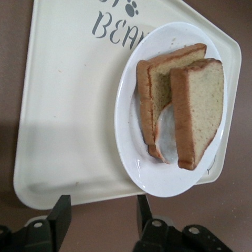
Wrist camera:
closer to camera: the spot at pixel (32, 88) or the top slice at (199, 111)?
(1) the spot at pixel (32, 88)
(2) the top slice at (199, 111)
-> 1
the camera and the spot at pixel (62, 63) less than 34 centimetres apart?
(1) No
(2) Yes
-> 2
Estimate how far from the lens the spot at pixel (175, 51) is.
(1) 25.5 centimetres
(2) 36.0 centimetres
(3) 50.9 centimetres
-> 1
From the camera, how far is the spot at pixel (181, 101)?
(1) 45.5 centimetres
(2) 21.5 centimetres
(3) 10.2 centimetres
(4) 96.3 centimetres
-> 2
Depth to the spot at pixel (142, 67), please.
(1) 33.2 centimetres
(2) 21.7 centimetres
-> 2
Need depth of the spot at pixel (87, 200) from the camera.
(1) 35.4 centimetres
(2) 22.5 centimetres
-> 2
